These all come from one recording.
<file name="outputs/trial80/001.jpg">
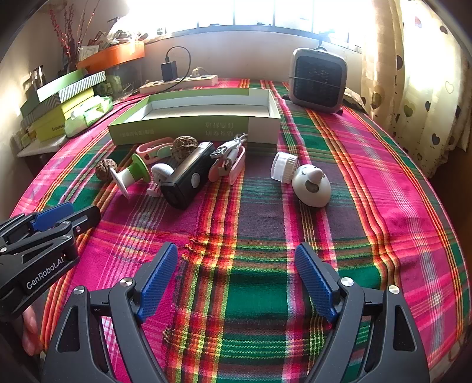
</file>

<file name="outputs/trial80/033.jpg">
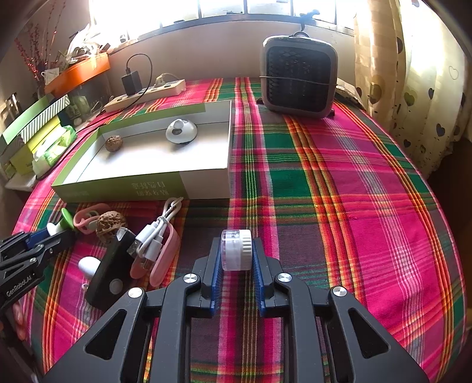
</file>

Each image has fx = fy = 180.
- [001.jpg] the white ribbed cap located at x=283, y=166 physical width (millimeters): 20
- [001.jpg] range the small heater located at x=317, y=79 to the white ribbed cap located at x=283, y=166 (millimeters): 263
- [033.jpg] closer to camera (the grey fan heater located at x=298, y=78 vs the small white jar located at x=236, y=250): small white jar
